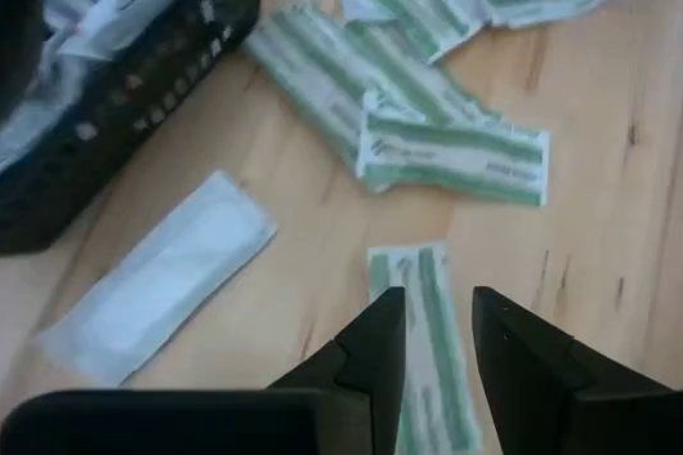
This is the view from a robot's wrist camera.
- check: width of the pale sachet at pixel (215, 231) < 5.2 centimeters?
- yes
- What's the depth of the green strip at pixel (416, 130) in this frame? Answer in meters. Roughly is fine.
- 0.17 meters
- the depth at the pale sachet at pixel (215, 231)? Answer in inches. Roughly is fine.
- 6 inches
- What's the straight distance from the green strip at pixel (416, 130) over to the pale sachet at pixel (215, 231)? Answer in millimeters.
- 88 millimeters
